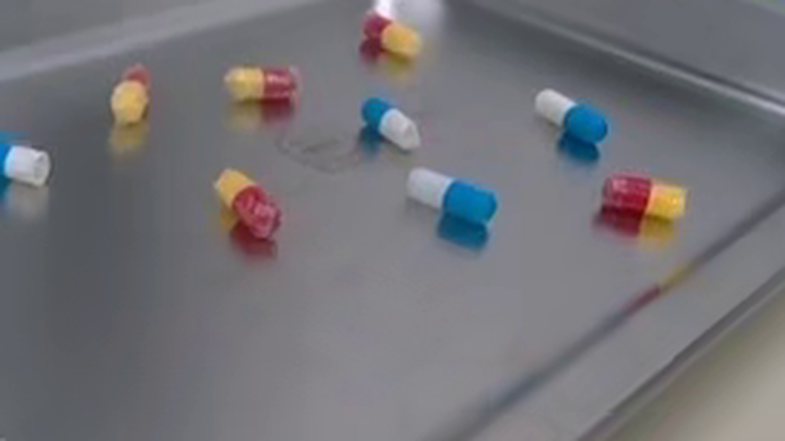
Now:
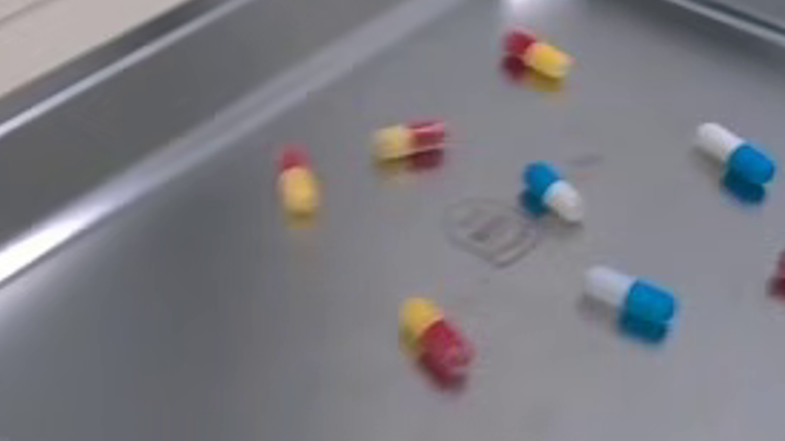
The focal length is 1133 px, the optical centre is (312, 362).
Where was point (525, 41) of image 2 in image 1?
[382, 23]
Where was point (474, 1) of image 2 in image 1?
[340, 1]
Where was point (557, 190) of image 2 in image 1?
[390, 116]
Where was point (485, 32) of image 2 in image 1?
[349, 26]
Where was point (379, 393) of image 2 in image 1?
[183, 244]
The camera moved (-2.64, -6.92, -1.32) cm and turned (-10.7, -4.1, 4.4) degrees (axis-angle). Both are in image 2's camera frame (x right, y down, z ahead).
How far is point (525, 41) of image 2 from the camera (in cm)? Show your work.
In image 1: (382, 23)
Lens distortion: small
Corrected for the turn = (382, 23) rotated by (10.7, 4.1, -4.4) degrees = (436, -235)
Shift in y = -235 - 41 = -276 px
Pixels from centre = -235 - 362 = -597 px
Depth = (focal length * move down - pixels from centre * move ahead) / shift = (1133 * (-6.92) - (-597) * (-1.32)) / (-276) = (-7840.36 - 788.04) / (-276) = -8628.4 / (-276) = 31.3 cm
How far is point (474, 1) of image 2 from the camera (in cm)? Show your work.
In image 1: (340, 1)
Lens distortion: small
Corrected for the turn = (340, 1) rotated by (10.7, 4.1, -4.4) degrees = (388, -256)
Shift in y = -256 - 1 = -257 px
Pixels from centre = -256 - 362 = -618 px
Depth = (focal length * move down - pixels from centre * move ahead) / shift = (1133 * (-6.92) - (-618) * (-1.32)) / (-257) = (-7840.36 - 815.76) / (-257) = -8656.12 / (-257) = 33.7 cm
